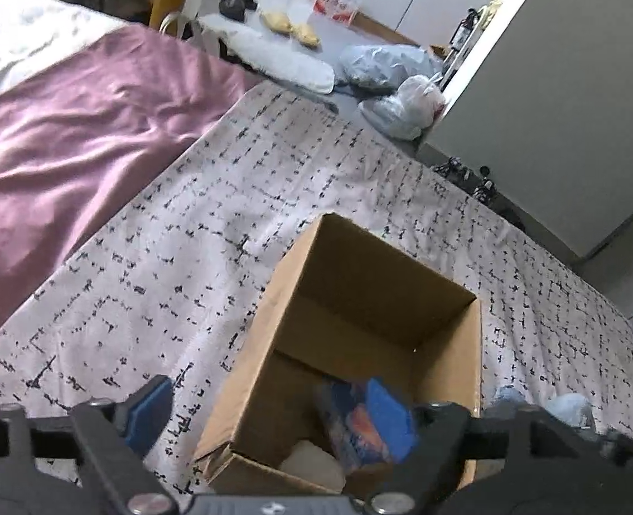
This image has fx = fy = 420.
Q: whats closer to the camera the spot at column 530, row 13 or the patterned bedspread at column 177, row 245
A: the spot at column 530, row 13
B: the patterned bedspread at column 177, row 245
A: B: the patterned bedspread at column 177, row 245
Q: which one is more distant the spot at column 340, row 415 or the open box at column 366, row 335
A: the spot at column 340, row 415
B: the open box at column 366, row 335
A: B: the open box at column 366, row 335
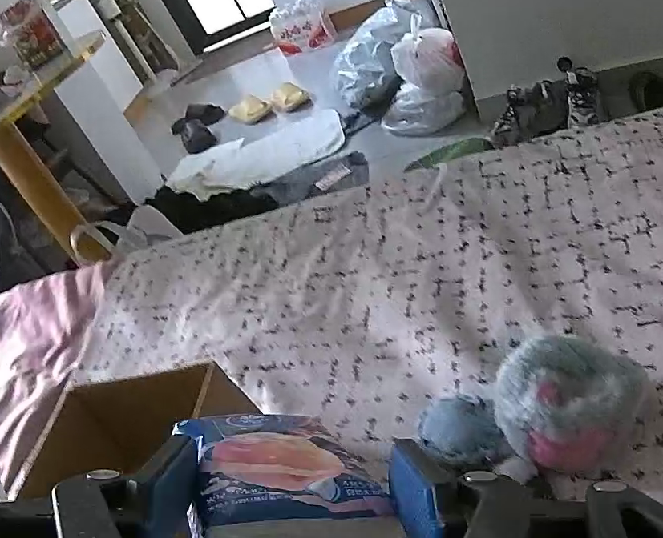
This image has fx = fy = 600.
Q: whats closer to the camera the patterned bedspread at column 558, row 258 or the spot at column 596, row 429
A: the spot at column 596, row 429
B: the patterned bedspread at column 558, row 258
A: A: the spot at column 596, row 429
Q: which one is more distant the fluffy plush toy at column 558, row 402 or the tissue pack at column 289, row 498
A: the tissue pack
B: the fluffy plush toy
A: B: the fluffy plush toy
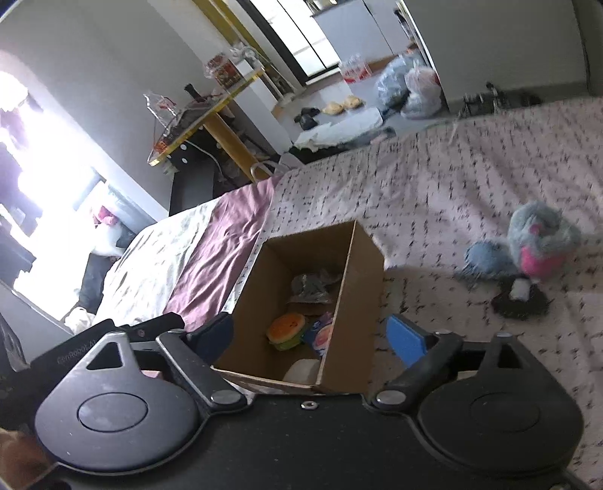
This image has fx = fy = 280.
Q: whats closer to the camera the plush burger at column 286, row 330 or the blue plush at column 484, row 258
A: the plush burger
B: the blue plush
A: B: the blue plush
Q: which one is more distant the open cardboard box at column 362, row 271 or the spot at column 398, row 100
A: the spot at column 398, row 100
B: the open cardboard box at column 362, row 271
A: A: the spot at column 398, row 100
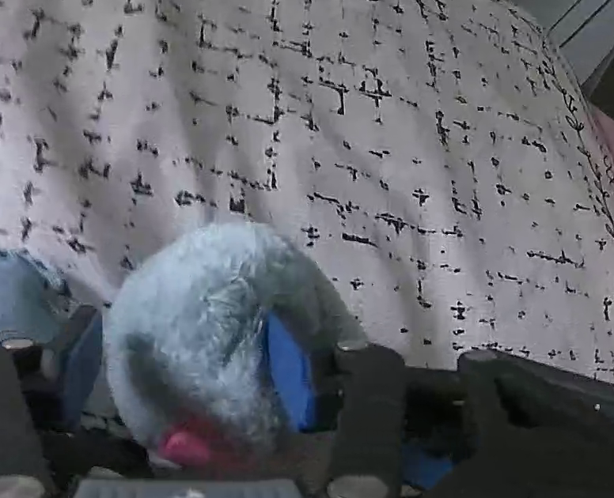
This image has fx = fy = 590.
Q: whats closer to the camera the fluffy grey-blue plush toy at column 219, row 307 or the bed at column 116, row 31
A: the bed
B: the fluffy grey-blue plush toy
A: B: the fluffy grey-blue plush toy
Q: which one is more distant the spot at column 366, row 8 or the spot at column 71, row 39
A: the spot at column 366, row 8
B: the spot at column 71, row 39
A: A: the spot at column 366, row 8
